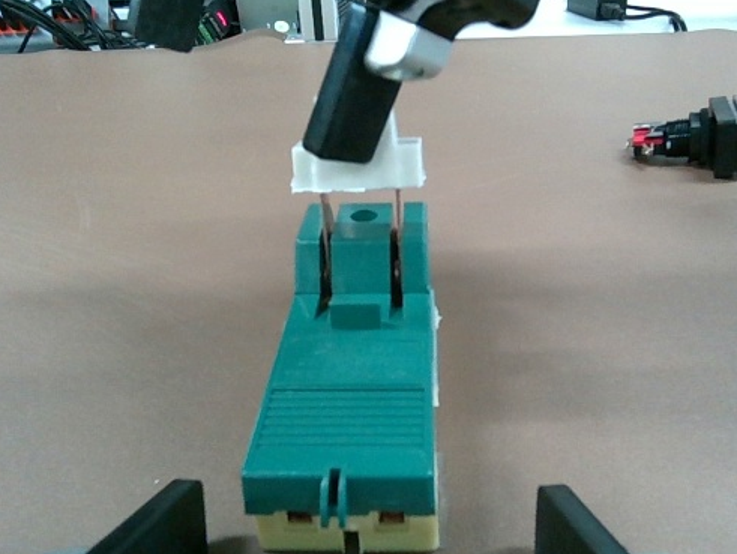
**Question:** What's the depth of the surface at (512, 470) in this frame? No need to be exact. Tell me briefly.
**Answer:** I'd estimate 158 mm.

**Question:** What's the depth of the surface at (138, 341) in this frame? No need to be exact. Tell me briefly.
**Answer:** I'd estimate 221 mm.

**Question:** What's the depth of the surface at (389, 230) in this frame? No need to be exact. Tell me briefly.
**Answer:** I'd estimate 181 mm.

**Question:** What's the depth of the surface at (260, 126) in this frame? No need to be exact. Tell me briefly.
**Answer:** I'd estimate 428 mm.

